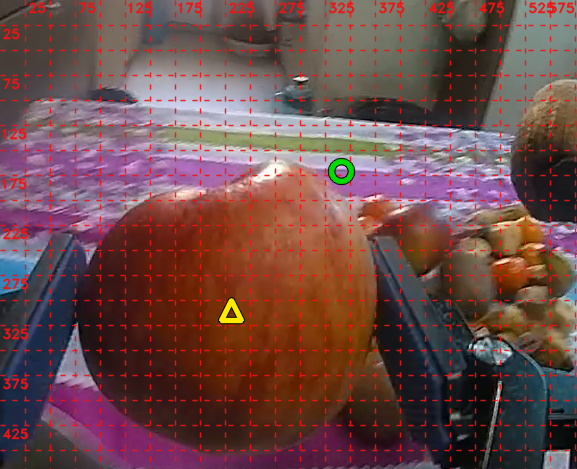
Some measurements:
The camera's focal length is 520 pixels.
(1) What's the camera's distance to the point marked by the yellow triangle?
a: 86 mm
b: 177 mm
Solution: a
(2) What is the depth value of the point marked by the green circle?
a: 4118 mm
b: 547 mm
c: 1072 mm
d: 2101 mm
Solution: b
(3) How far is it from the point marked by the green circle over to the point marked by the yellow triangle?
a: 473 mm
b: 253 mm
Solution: a
